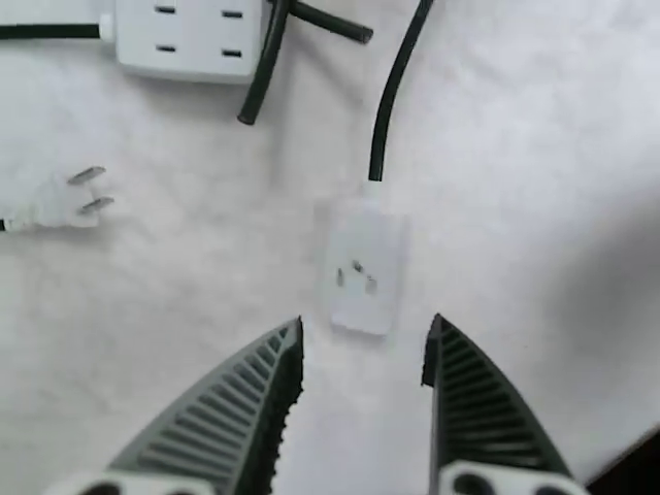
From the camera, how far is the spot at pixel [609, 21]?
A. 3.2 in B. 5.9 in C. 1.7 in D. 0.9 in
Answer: B
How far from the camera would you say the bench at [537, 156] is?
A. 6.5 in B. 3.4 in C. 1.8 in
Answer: A
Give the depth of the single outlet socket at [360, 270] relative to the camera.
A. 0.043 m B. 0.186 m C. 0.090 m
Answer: B
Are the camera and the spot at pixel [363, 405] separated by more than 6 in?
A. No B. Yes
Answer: B
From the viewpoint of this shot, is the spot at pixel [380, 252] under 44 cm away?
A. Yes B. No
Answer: A
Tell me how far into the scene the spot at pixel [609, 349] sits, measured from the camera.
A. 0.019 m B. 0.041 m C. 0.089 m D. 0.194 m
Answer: D
